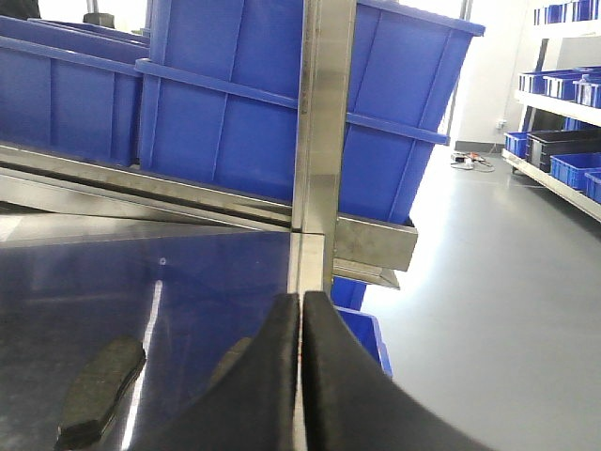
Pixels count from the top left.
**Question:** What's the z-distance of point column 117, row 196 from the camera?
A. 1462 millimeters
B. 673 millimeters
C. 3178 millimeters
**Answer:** B.

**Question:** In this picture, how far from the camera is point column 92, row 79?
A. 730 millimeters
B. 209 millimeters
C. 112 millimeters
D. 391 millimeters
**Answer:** A.

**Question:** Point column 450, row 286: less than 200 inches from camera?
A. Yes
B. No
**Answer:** A.

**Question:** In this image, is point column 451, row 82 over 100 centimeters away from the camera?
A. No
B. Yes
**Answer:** A.

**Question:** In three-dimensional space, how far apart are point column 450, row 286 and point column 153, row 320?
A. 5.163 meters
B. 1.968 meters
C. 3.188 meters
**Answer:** B.

